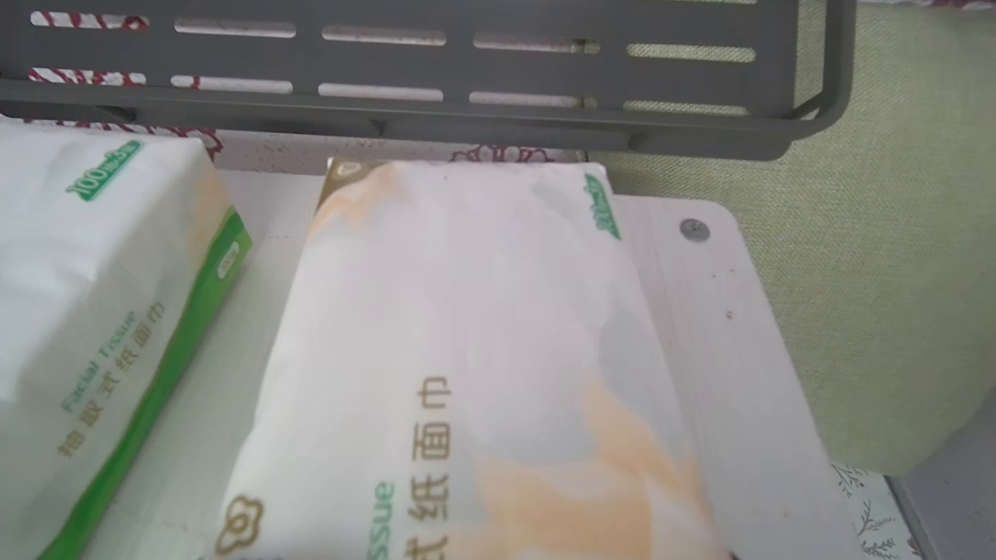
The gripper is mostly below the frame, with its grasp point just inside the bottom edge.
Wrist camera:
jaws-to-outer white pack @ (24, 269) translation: 10.7 cm left, then 4.2 cm up, then 3.7 cm forward.
